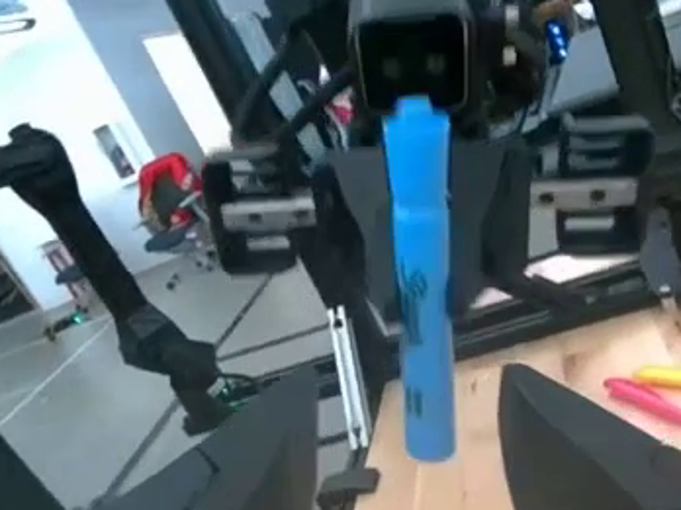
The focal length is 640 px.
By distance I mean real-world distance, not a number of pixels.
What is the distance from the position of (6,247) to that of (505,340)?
5278 mm

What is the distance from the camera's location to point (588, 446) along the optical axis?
0.074 metres

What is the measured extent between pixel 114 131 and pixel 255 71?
4.724 meters

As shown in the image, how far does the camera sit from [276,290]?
386.8 cm

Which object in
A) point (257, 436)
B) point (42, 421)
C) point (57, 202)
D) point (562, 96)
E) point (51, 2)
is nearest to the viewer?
point (257, 436)

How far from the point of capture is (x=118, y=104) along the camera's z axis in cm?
494.2

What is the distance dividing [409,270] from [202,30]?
18.46 inches

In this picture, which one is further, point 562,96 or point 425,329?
point 562,96

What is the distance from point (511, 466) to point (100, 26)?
541.6cm

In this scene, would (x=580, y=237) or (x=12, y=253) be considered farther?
(x=12, y=253)

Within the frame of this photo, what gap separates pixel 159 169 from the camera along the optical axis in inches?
200.24

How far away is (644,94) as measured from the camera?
0.543m

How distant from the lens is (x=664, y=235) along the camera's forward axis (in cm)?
67.3

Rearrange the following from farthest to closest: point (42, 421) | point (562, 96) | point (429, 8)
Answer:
1. point (42, 421)
2. point (562, 96)
3. point (429, 8)

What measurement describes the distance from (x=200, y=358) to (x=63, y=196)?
24.6 cm

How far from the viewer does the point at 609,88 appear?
0.845m

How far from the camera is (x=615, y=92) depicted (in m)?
0.830

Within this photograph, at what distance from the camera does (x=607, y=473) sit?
0.069m

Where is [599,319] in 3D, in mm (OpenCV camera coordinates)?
(263, 66, 635)

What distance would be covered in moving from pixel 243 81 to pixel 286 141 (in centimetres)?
35.5

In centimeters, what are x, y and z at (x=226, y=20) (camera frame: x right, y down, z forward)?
(-10.4, -21.4, 59.2)

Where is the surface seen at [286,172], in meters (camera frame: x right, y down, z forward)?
(-0.023, -0.035, 0.277)

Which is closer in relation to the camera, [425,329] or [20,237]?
[425,329]
